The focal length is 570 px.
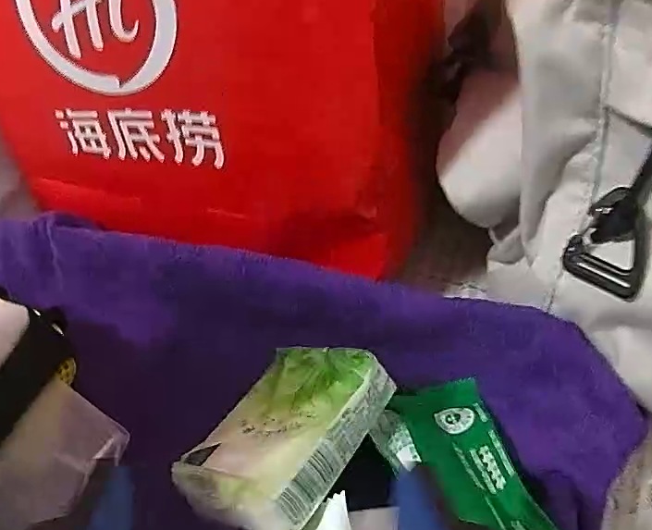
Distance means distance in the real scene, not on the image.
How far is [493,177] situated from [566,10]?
7.7 centimetres

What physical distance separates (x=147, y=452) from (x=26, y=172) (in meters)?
0.186

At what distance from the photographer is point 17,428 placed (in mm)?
189

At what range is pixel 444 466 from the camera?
174mm

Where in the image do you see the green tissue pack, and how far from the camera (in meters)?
[284,441], 0.183 meters

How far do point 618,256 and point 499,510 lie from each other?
10.0cm

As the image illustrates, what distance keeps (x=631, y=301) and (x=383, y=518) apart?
0.120 meters

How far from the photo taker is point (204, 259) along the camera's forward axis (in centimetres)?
25.8

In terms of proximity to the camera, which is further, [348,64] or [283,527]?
[348,64]

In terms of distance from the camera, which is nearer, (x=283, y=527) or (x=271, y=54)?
(x=283, y=527)

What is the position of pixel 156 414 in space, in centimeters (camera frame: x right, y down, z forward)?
(-7.3, 6.5, 23.5)

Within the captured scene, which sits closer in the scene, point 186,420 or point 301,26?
point 301,26

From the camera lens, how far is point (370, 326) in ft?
0.781

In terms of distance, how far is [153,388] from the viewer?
0.245 meters

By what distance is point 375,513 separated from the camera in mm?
158

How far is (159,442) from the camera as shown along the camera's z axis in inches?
8.87

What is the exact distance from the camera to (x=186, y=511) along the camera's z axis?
0.664 ft

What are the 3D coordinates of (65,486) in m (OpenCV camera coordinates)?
(-0.098, 0.083, 0.188)

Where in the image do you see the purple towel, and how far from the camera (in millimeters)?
[234,326], 261 millimeters
